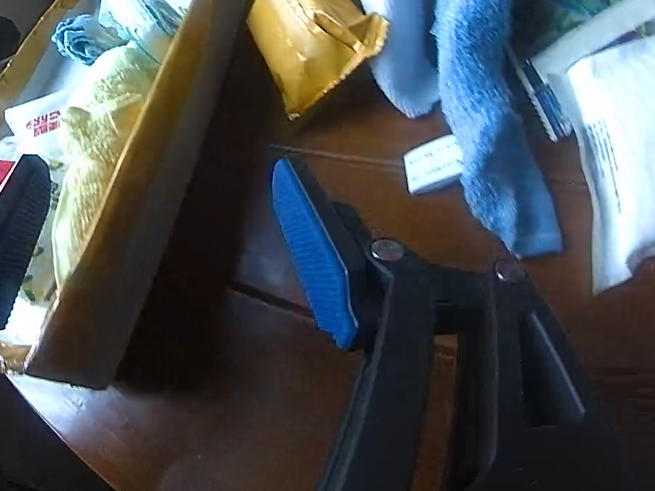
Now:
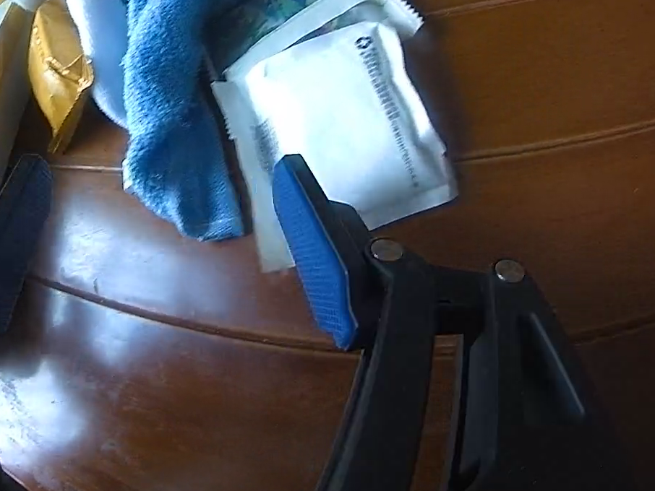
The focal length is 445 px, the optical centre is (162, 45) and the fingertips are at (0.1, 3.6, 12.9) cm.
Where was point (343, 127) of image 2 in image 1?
out of view
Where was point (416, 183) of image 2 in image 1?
out of view
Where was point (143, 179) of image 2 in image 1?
[482, 179]
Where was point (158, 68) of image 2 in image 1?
[484, 46]
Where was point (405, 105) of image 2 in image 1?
out of view
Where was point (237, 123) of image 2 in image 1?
[557, 122]
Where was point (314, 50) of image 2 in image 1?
[635, 53]
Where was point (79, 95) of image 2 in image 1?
[356, 64]
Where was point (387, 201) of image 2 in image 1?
out of view
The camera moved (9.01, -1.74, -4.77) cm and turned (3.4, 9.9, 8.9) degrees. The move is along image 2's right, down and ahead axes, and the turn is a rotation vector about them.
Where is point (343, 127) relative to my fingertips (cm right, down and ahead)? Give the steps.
Match in image 1: out of view, so can't triangulate
Depth ≈ 13.8 cm
Right of the camera ≈ 6.0 cm
Down from the camera ≈ 2.7 cm
Offset = (right, down, depth) - fingertips = (6.0, 2.7, 13.8) - (0.1, 3.6, 12.9) = (5.9, -0.9, 0.9) cm
If I closed now, would that point be between the fingertips? no
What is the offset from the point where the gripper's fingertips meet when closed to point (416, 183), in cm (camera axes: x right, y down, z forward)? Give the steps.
Match in image 1: out of view, so can't triangulate
Depth ≈ 11.8 cm
Right of the camera ≈ 8.0 cm
Down from the camera ≈ 4.3 cm
Offset = (right, down, depth) - fingertips = (8.0, 4.3, 11.8) - (0.1, 3.6, 12.9) = (7.9, 0.7, -1.1) cm
If I closed now, would that point be between the fingertips? no
